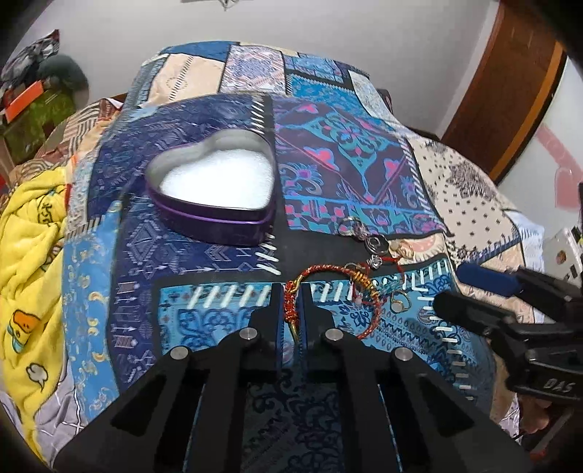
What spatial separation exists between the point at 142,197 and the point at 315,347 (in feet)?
0.570

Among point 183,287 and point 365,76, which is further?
point 365,76

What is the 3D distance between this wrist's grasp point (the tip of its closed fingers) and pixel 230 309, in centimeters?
3.7

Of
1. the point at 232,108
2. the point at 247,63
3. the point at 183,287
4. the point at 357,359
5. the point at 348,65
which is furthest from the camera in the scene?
the point at 348,65

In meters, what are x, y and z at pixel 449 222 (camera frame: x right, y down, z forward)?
(0.195, -0.016, 0.229)

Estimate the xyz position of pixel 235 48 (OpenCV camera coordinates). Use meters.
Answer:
(-0.182, -0.592, 0.511)

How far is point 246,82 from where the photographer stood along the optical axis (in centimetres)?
46.4

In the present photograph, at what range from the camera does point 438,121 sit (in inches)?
65.38

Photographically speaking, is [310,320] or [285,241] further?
[285,241]

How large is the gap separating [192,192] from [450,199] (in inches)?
12.15

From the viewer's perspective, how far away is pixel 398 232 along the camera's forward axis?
197 millimetres

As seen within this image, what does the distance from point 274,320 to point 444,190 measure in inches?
11.87

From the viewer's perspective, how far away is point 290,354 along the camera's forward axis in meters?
0.108

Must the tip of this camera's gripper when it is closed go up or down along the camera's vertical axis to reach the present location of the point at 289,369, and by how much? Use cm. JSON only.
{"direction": "down", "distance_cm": 3.7}

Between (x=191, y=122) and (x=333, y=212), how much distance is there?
0.574ft

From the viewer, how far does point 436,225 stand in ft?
0.710

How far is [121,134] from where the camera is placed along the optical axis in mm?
186

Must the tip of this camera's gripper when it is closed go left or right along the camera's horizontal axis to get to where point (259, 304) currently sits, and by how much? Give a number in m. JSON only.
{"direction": "left", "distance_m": 0.018}

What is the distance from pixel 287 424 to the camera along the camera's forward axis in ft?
0.279

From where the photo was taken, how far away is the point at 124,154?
17.1 centimetres

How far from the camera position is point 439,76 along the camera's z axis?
4.011 feet

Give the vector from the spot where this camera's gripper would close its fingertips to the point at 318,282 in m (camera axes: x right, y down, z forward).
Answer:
(0.017, -0.003, 0.014)

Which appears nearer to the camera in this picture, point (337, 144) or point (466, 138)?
point (337, 144)

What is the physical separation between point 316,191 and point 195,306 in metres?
0.139

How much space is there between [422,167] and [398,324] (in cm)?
23.5

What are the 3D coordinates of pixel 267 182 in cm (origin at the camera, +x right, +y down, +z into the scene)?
(-1.7, -3.5, 14.8)

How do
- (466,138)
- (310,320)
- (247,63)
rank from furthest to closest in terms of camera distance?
(466,138)
(247,63)
(310,320)
